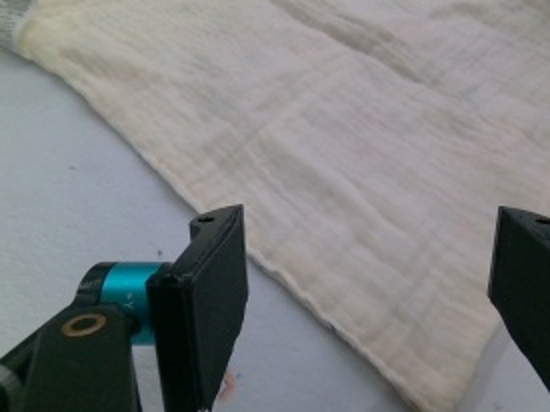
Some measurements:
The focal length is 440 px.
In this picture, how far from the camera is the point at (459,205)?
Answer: Measured from the camera, the point at (459,205) is 18.4 centimetres away.
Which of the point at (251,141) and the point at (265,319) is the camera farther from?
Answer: Of the point at (251,141) and the point at (265,319), the more remote from the camera is the point at (251,141).
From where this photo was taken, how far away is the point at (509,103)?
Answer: The point at (509,103) has a depth from the camera of 23.1 centimetres.
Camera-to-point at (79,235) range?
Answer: The distance from the camera to the point at (79,235) is 17.2 centimetres.
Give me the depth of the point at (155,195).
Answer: The picture puts the point at (155,195) at a depth of 18.5 centimetres.
